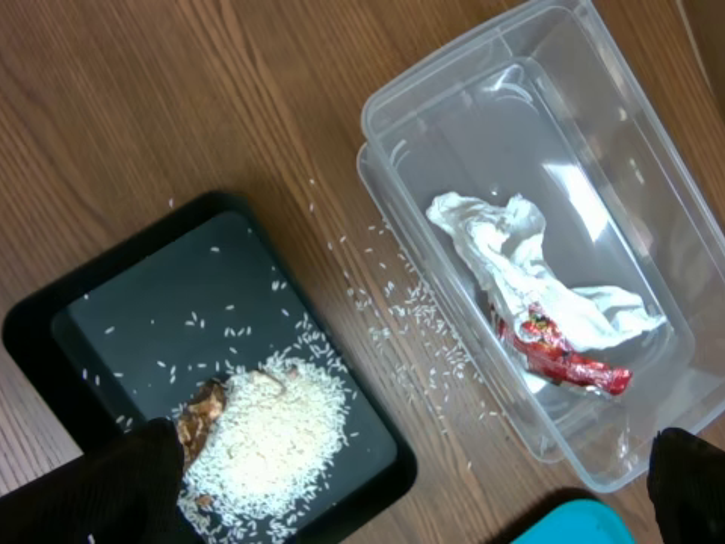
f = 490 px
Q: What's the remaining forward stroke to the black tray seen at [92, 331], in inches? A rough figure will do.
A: The black tray seen at [92, 331] is 10 in ahead.
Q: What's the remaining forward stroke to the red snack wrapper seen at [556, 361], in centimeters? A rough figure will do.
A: 26 cm ahead.
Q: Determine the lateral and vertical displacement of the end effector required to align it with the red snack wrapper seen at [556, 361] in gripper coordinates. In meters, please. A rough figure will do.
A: The in-plane displacement from the gripper axis to the red snack wrapper seen at [556, 361] amounts to 0.11 m right and 0.17 m down.
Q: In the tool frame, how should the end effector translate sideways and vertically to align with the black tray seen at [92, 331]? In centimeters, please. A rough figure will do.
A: To line the gripper up with the black tray seen at [92, 331] in its own frame, it should move 25 cm left and 13 cm down.
